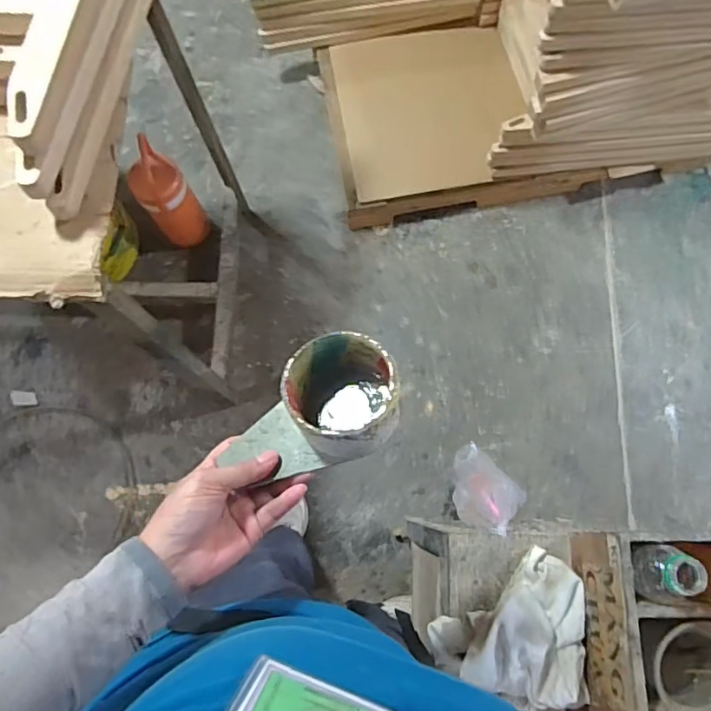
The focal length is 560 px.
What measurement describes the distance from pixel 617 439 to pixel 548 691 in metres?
0.85

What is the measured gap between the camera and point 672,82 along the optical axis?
47.32 inches

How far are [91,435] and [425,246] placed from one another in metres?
1.00

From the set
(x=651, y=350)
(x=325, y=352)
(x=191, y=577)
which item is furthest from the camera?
(x=651, y=350)

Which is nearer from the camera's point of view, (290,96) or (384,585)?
(384,585)

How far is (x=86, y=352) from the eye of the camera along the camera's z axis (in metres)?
1.48

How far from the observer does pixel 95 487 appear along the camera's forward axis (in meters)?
1.36

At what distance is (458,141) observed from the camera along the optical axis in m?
1.63

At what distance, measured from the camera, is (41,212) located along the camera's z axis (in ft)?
2.27

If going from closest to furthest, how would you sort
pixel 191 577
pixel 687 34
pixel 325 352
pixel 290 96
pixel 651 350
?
pixel 191 577 → pixel 325 352 → pixel 687 34 → pixel 651 350 → pixel 290 96

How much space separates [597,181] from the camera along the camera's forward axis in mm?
1494

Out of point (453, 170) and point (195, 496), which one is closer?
point (195, 496)

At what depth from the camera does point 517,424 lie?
1.35 m

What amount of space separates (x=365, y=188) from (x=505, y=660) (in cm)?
115.0

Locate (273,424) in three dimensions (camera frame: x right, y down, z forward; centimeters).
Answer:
(-6.3, 5.6, 43.4)

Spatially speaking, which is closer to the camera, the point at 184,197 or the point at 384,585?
the point at 384,585

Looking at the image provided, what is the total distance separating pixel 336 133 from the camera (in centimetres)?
151.1

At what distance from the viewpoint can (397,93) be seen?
5.455 ft

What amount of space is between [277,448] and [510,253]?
1.23 m

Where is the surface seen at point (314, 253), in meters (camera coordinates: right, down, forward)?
(-0.104, -0.264, 1.528)

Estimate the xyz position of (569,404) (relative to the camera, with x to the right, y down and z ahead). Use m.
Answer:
(0.540, 0.127, 1.360)

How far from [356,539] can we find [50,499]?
75.9 cm

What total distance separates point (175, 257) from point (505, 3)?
109.2 cm
